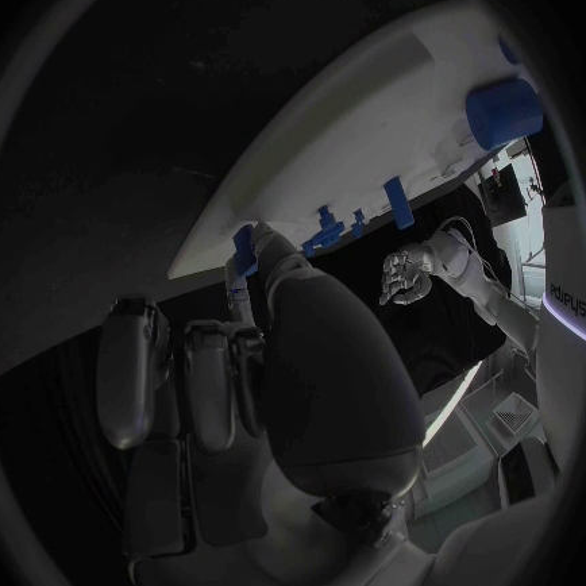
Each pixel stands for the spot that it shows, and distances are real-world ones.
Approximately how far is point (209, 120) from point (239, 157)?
29 mm

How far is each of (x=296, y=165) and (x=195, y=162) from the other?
49mm

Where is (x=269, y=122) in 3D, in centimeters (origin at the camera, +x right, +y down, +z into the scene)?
(-1.0, -6.5, 7.2)

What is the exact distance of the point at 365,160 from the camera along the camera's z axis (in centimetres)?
9.5

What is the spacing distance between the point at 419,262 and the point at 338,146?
17.14 inches

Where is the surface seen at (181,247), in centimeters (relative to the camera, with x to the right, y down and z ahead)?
(-9.4, -3.2, 13.5)

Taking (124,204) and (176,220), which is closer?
(124,204)

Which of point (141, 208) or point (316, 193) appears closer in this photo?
point (141, 208)

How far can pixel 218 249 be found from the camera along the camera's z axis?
16.5 cm

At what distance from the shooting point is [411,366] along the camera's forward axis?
3.581 ft

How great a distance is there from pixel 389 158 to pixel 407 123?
0.034 metres

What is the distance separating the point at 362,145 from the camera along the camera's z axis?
3.12 inches

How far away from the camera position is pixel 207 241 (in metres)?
0.136

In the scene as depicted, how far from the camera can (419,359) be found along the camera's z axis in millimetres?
1094

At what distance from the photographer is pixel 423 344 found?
1082mm

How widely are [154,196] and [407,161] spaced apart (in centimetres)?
17.5

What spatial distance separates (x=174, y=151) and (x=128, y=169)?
2.1 centimetres

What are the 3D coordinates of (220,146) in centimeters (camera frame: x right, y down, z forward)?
(-3.3, -5.6, 7.2)

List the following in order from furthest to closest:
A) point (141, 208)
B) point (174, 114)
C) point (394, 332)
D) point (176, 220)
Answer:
point (394, 332) → point (176, 220) → point (141, 208) → point (174, 114)

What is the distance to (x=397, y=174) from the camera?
139mm

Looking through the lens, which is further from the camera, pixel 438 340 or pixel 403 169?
pixel 438 340

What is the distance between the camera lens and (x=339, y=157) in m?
0.084

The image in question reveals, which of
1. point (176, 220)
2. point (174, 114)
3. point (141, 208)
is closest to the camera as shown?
point (174, 114)
